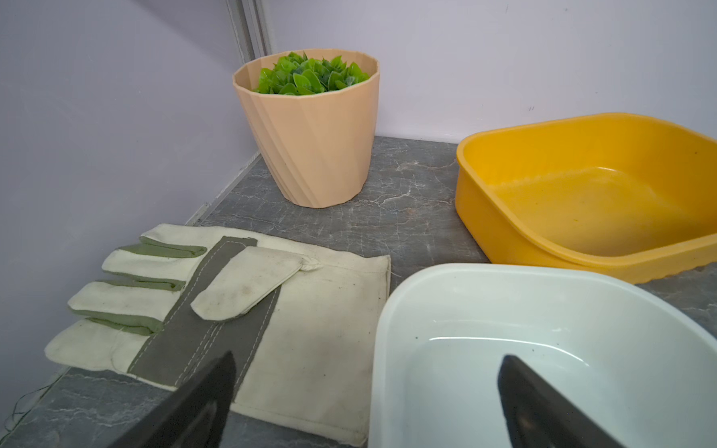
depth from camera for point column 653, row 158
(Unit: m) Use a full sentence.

Point column 653, row 158 has a depth from the camera of 0.298m.

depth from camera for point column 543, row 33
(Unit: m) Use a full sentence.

Point column 543, row 33 has a depth from the camera of 0.326m.

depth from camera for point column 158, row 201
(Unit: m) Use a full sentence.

Point column 158, row 201 has a depth from the camera of 0.300m.

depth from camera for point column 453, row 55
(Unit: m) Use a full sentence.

Point column 453, row 55 has a depth from the camera of 0.359m.

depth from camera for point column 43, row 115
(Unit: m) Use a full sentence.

Point column 43, row 115 has a depth from the camera of 0.204m.

